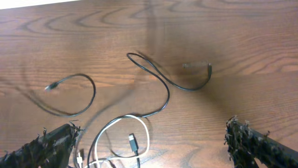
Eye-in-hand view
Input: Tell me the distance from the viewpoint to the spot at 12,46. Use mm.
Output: 516 mm
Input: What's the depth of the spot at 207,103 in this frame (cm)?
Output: 40.1 cm
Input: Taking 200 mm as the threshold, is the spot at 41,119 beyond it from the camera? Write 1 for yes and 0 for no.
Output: 1
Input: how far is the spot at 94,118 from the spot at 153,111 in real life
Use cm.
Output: 16.2 cm
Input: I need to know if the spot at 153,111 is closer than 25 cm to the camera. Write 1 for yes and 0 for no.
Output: 0
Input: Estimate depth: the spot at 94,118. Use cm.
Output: 41.3 cm
